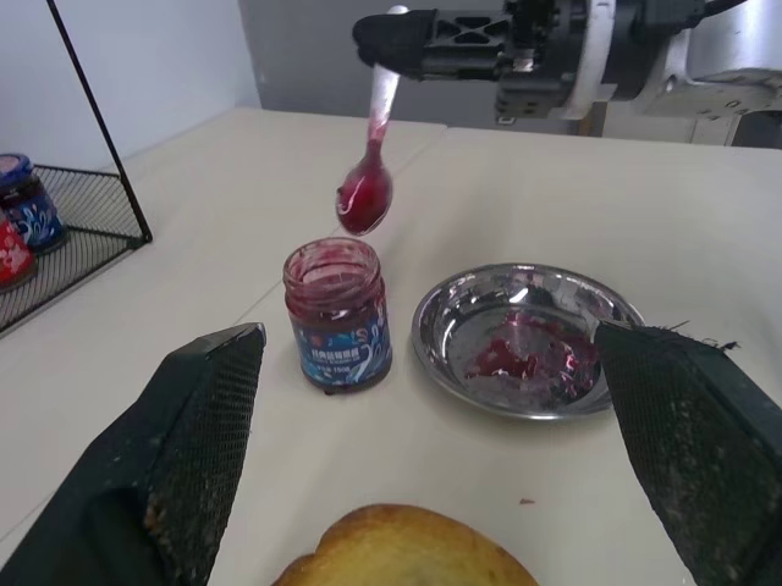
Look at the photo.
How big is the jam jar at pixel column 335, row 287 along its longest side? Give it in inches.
3 in.

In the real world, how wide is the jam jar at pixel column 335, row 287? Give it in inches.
2 in.

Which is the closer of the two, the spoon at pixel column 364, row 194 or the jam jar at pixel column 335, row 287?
The jam jar.

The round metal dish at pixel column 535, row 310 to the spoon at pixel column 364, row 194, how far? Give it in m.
0.13 m.

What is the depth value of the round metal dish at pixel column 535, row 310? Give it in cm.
32 cm.

